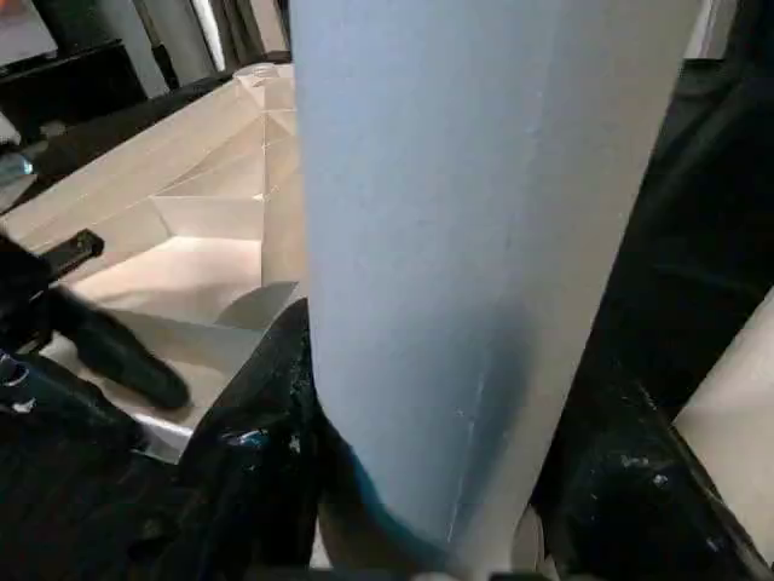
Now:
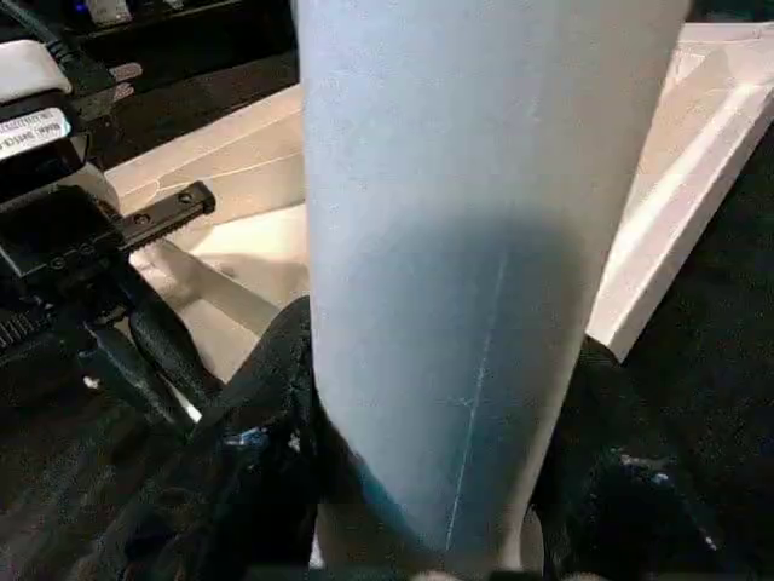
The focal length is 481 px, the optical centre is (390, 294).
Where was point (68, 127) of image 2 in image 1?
out of view
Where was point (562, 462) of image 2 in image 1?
on the gripper
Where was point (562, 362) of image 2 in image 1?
on the gripper
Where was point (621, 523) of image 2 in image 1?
on the gripper
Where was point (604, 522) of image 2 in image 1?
on the gripper
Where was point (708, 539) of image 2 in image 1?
on the gripper
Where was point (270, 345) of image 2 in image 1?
on the gripper
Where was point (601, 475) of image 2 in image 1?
on the gripper
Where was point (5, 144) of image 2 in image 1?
out of view
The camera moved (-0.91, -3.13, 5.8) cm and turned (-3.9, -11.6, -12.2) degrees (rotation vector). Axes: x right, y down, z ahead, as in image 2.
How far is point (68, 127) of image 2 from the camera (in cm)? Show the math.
Same point in image 1: out of view, so can't triangulate
Estimated depth ≈ 16.5 cm
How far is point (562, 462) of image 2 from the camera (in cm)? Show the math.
Same point in image 1: it moves with the camera, so can't triangulate
Estimated depth ≈ 6.8 cm
